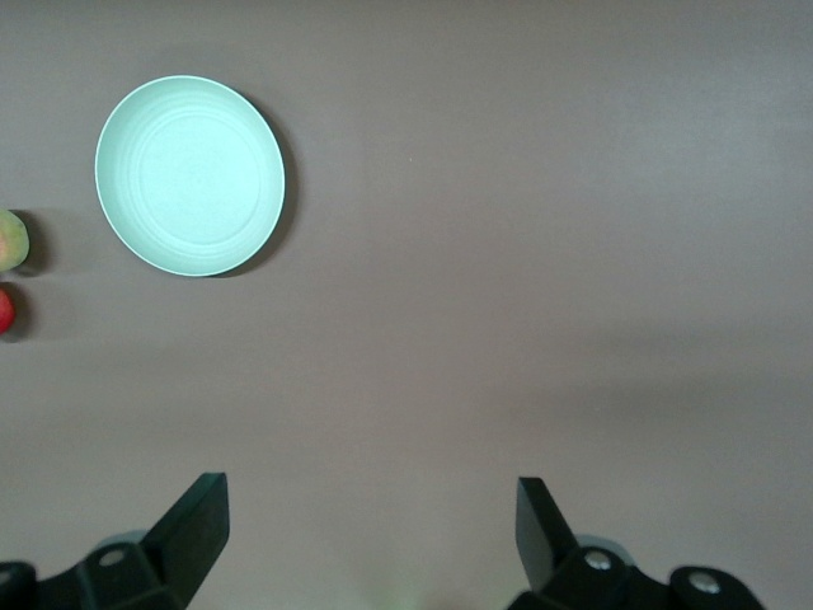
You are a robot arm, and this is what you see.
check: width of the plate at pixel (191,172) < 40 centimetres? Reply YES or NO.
YES

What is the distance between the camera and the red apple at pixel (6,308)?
60.7 centimetres, roughly.

